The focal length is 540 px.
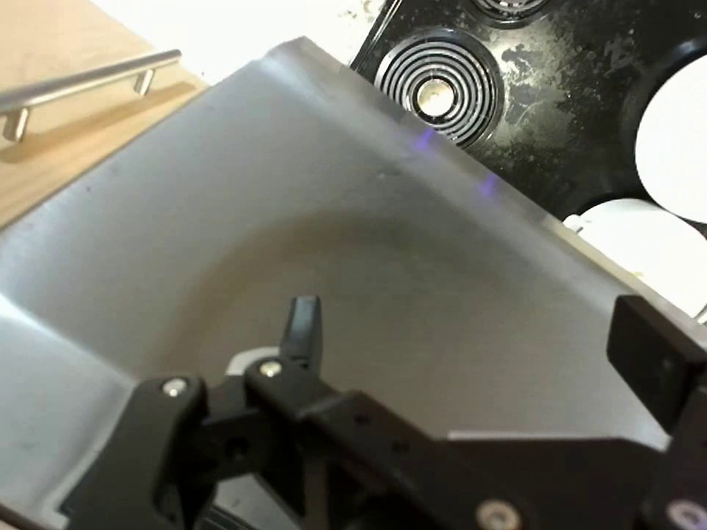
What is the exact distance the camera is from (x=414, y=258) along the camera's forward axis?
0.734 ft

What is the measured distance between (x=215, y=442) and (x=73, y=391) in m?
0.14

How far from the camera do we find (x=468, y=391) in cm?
23.5

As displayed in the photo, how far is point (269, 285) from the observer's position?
22.7 cm

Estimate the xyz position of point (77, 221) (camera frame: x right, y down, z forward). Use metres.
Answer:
(-0.112, -0.017, 0.222)

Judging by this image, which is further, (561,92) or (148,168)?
(561,92)

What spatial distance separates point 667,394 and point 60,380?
0.700ft

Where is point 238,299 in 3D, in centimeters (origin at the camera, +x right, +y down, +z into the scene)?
(-4.8, 1.4, 22.8)

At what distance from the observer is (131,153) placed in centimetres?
21.7

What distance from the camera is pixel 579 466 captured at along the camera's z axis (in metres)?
0.09

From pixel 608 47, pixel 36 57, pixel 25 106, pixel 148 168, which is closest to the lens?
pixel 148 168

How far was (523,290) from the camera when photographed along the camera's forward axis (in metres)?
0.23

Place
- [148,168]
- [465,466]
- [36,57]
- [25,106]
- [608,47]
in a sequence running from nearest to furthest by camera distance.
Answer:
[465,466] → [148,168] → [25,106] → [36,57] → [608,47]

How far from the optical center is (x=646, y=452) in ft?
0.30

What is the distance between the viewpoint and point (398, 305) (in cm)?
22.8

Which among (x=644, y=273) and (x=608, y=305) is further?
(x=644, y=273)

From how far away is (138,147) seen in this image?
217mm

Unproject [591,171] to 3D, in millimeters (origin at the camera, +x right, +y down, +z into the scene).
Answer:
(436, -171, 978)

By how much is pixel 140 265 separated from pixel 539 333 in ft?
0.56

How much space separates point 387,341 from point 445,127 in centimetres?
82.4

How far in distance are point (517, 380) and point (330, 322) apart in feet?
0.28

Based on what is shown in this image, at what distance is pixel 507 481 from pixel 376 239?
0.15m

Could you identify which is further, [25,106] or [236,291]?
[25,106]
